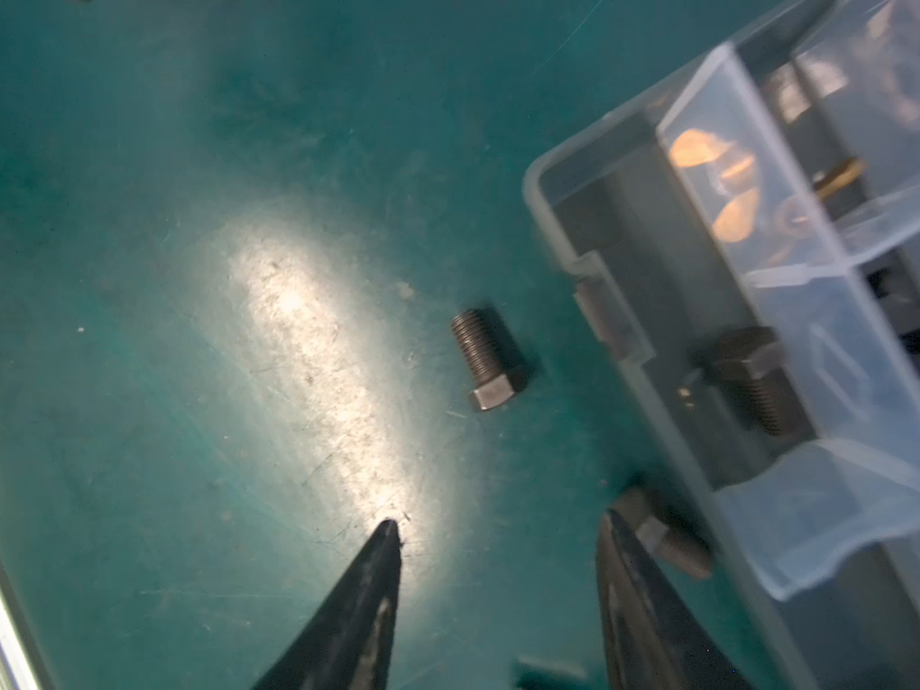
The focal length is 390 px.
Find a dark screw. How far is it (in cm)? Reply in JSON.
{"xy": [493, 391], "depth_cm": 16.2}
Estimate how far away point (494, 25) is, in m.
0.180
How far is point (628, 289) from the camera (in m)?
0.176
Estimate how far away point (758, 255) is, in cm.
14.9
